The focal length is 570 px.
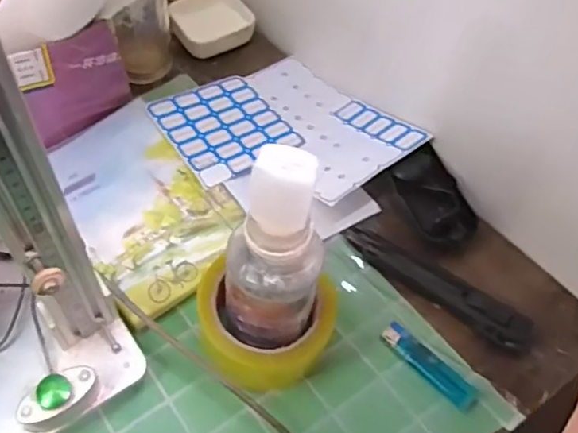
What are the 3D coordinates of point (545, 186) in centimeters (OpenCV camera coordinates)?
(18.4, -2.1, 45.3)

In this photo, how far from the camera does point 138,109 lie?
554 millimetres

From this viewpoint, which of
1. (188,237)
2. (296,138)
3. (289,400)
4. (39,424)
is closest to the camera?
(39,424)

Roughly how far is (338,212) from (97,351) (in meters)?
0.245

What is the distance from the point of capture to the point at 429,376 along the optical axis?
446mm

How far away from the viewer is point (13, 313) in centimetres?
41.0

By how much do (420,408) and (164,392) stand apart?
0.623 feet

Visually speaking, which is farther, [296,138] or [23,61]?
[296,138]

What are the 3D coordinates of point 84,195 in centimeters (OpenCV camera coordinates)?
(-18.9, -2.0, 50.2)

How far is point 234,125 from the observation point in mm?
565

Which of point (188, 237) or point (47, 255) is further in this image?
point (188, 237)

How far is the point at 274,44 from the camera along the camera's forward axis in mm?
659

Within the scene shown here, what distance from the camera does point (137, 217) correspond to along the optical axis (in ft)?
1.609

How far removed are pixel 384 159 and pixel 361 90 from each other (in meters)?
0.100

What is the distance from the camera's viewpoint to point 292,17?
0.628 m

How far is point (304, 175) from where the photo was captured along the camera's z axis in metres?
0.300

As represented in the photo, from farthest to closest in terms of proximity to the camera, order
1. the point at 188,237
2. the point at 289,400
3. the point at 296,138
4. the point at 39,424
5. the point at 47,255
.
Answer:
1. the point at 296,138
2. the point at 188,237
3. the point at 289,400
4. the point at 39,424
5. the point at 47,255

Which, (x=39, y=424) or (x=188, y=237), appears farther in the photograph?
(x=188, y=237)

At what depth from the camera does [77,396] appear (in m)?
0.369

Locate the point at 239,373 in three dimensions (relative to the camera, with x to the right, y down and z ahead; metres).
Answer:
(-0.038, 0.120, 0.427)

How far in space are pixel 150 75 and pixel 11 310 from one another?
31.0 centimetres

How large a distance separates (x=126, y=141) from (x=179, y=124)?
2.16 inches

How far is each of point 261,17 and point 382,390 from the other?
432 millimetres
